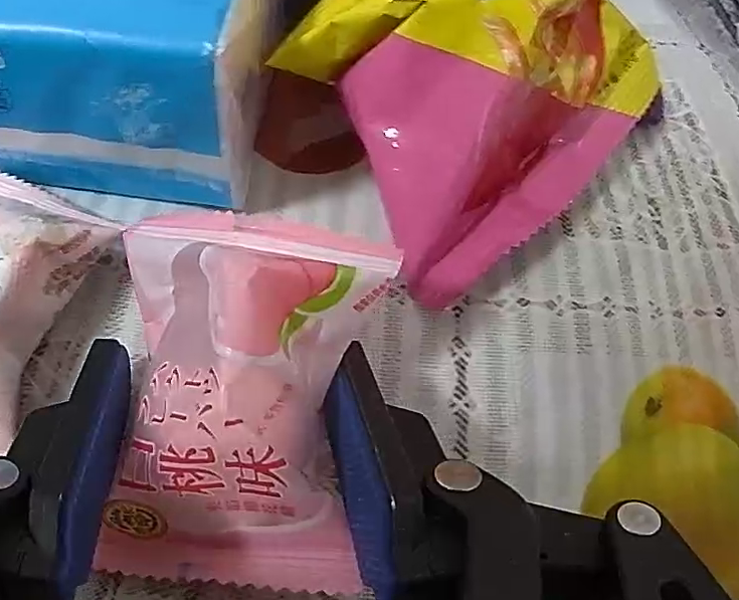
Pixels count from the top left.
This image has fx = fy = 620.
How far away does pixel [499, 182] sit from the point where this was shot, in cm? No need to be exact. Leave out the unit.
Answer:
14
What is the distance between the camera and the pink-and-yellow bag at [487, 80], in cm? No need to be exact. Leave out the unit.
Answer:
12
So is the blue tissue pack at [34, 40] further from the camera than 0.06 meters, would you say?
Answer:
yes
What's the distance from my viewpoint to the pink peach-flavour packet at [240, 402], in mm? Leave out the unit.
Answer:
101
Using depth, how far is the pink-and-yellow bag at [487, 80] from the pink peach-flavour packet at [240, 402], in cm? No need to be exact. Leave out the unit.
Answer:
8
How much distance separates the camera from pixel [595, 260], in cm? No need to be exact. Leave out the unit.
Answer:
16
